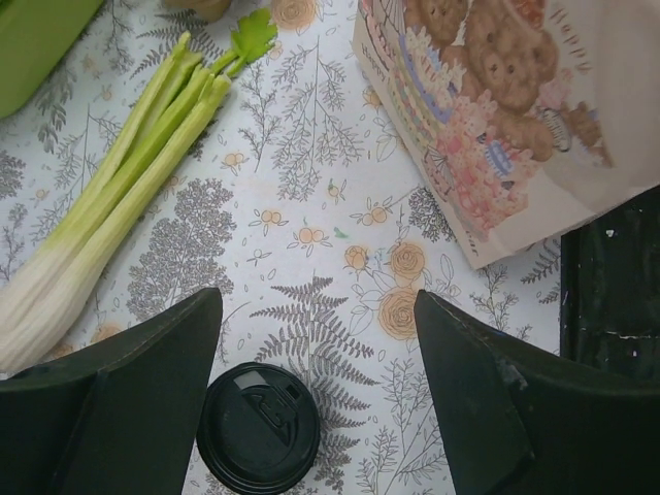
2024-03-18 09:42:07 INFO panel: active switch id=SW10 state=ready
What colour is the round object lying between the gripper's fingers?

Black

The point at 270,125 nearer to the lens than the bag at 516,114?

No

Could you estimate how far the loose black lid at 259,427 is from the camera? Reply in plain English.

The camera is separated from the loose black lid at 259,427 by 11.6 inches.

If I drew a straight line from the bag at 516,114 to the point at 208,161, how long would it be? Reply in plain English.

The Euclidean distance from the bag at 516,114 to the point at 208,161 measures 9.8 inches.

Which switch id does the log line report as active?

The log line reports SW10 as the active switch.

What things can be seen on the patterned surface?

There is a celery-like vegetable, a paper bag with teddy bears printed on it, a round lid-like object and part of a green object.

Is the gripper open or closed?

Open

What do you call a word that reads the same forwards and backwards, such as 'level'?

A palindrome

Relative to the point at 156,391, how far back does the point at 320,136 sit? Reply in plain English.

The offset in depth of the point at 320,136 relative to the point at 156,391 is 9.8 inches.

